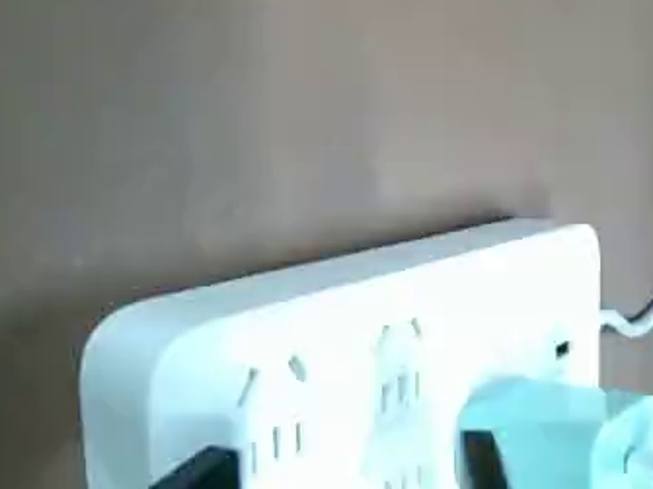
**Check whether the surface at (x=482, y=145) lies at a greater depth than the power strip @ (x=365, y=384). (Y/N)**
Y

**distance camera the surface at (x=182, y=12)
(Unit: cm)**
16.9

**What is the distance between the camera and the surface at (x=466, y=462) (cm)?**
13.3

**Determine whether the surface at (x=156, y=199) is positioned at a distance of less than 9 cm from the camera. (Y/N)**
N

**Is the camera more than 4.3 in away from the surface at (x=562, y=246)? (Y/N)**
Y

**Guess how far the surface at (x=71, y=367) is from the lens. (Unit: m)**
0.159

